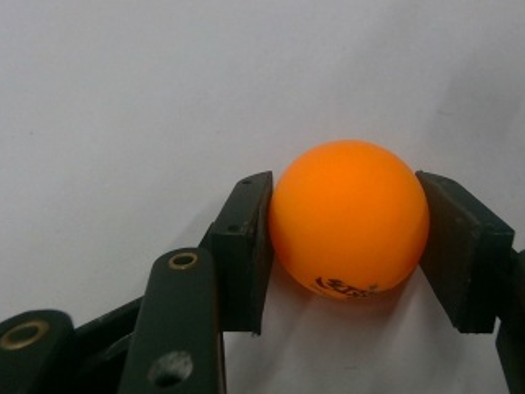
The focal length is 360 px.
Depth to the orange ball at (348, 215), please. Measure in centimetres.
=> Its depth is about 6.7cm.
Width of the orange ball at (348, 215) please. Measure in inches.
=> Probably around 1.3in.
